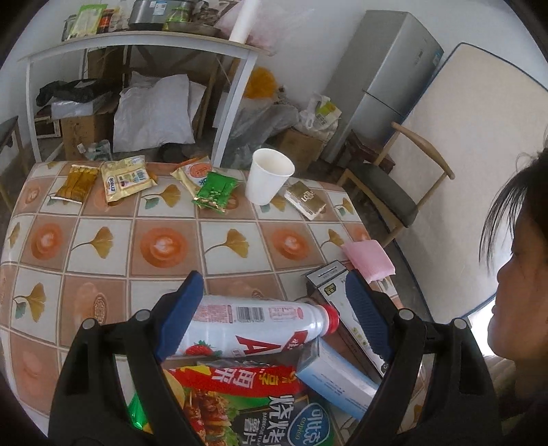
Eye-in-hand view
Suppose the gripper picks items starting from the bottom of the frame and working up. Which of the white paper cup seen at (263,188) or the red cap seen at (332,312) does it pick second?

the white paper cup

Does the snack bag seen at (126,177) come after or before the image centre in a left-to-right scan?

before

